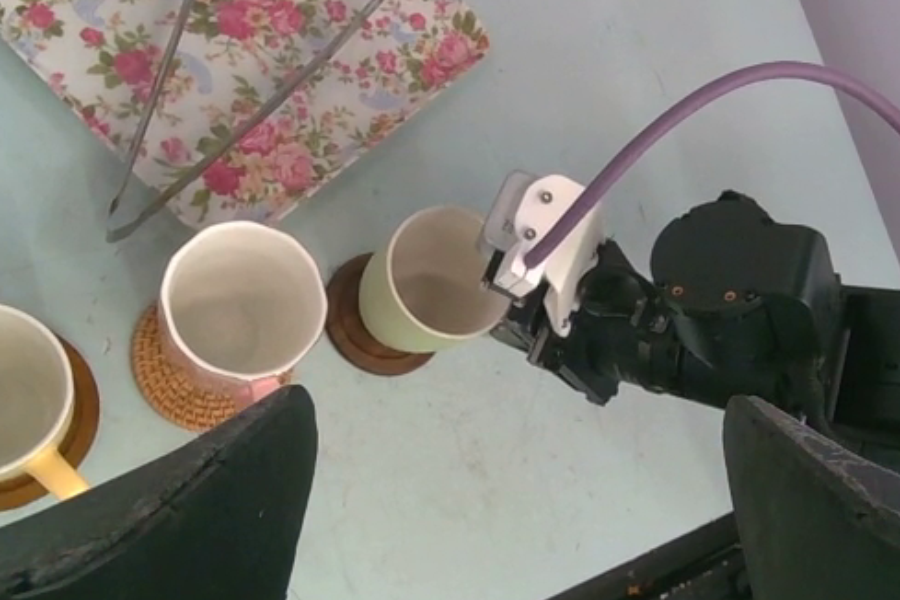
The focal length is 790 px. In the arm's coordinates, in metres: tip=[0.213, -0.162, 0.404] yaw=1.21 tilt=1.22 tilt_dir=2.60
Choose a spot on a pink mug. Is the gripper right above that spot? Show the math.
Pink mug: at (240, 306)
Spot straight below the gripper: (231, 514)
Error right in the image: about -0.010 m
Error up in the image: about 0.129 m
Image right, in the arm's axes = (cos(yaw), sin(yaw)) = (cos(1.21), sin(1.21)) = (0.353, 0.936)
Image up, in the arm's axes = (-sin(yaw), cos(yaw)) = (-0.936, 0.353)
Move = error right * image right + error up * image up = -0.010 * (0.353, 0.936) + 0.129 * (-0.936, 0.353) = (-0.124, 0.036) m
Goal = tip + move = (0.213, -0.162) + (-0.124, 0.036) = (0.089, -0.126) m
Distance to move = sqrt((-0.124)^2 + 0.036^2) = 0.129 m
Lined up (within 0.02 m)? 0.129 >= 0.02, so no
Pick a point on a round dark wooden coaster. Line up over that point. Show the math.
Round dark wooden coaster: at (385, 361)
Spot straight below the gripper: (231, 514)
Error right in the image: about 0.091 m
Error up in the image: about 0.106 m
Image right, in the arm's axes = (cos(yaw), sin(yaw)) = (cos(1.21), sin(1.21)) = (0.353, 0.936)
Image up, in the arm's axes = (-sin(yaw), cos(yaw)) = (-0.936, 0.353)
Move = error right * image right + error up * image up = 0.091 * (0.353, 0.936) + 0.106 * (-0.936, 0.353) = (-0.067, 0.123) m
Goal = tip + move = (0.213, -0.162) + (-0.067, 0.123) = (0.146, -0.039) m
Distance to move = sqrt((-0.067)^2 + 0.123^2) = 0.140 m
Already lined up (within 0.02 m)? 0.140 >= 0.02, so no
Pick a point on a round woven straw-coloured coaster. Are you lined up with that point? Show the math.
Round woven straw-coloured coaster: at (190, 407)
Spot straight below the gripper: (231, 514)
Error right in the image: about -0.031 m
Error up in the image: about 0.063 m
Image right, in the arm's axes = (cos(yaw), sin(yaw)) = (cos(1.21), sin(1.21)) = (0.353, 0.936)
Image up, in the arm's axes = (-sin(yaw), cos(yaw)) = (-0.936, 0.353)
Move = error right * image right + error up * image up = -0.031 * (0.353, 0.936) + 0.063 * (-0.936, 0.353) = (-0.070, -0.007) m
Goal = tip + move = (0.213, -0.162) + (-0.070, -0.007) = (0.143, -0.169) m
Distance to move = sqrt((-0.070)^2 + (-0.007)^2) = 0.070 m
Lined up (within 0.02 m)? 0.070 >= 0.02, so no
